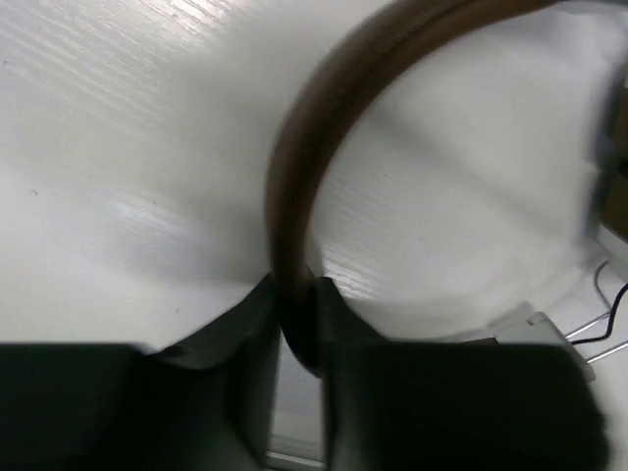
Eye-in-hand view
1. Please report the distance between the lens and the brown headband @ (324, 118).
4.5 inches
2. When you look at this photo, can you tell me which of the two, the point at (253, 273) or the point at (105, 132), is positioned farther away from the camera that took it?
the point at (253, 273)
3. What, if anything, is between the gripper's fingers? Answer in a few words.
A curved brown band
4. Estimate the true distance between the point at (253, 273) and the brown headband @ (324, 118).
2.6 inches
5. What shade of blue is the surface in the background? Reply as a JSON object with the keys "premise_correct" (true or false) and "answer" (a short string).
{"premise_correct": false, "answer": "The surface is not blue; it is white or pale grey."}
6. Which is the more distant of the point at (526, 247) and the point at (175, 179)?
the point at (526, 247)
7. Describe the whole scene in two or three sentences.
A curved brown band, which looks like the headband of a pair of headphones, arcs over a pale, shiny surface. Dark, blurry gripper fingers meet it near the bottom of the view. At the right are a blurry brown part and, below it, a light-coloured bracket with thin metal rods and a thin black wire.
